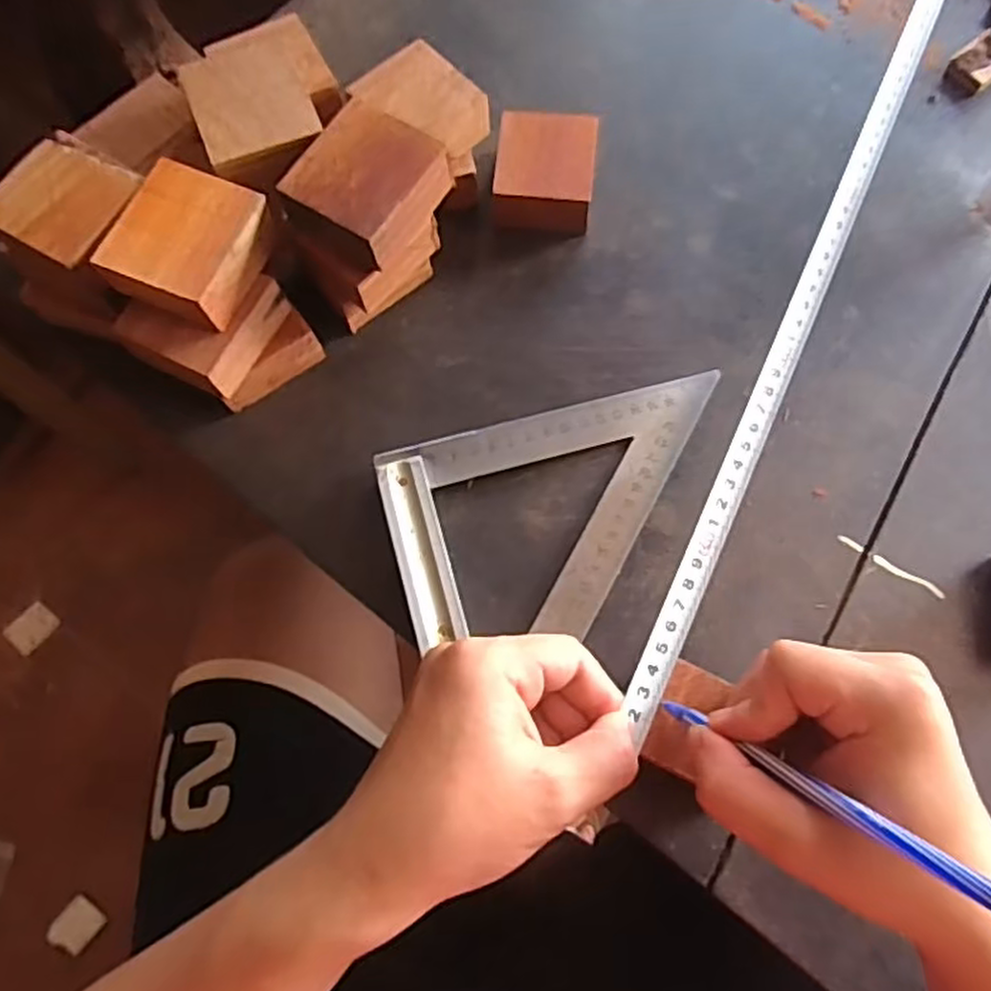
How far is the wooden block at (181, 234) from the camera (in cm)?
34.9
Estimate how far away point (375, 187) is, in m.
0.350
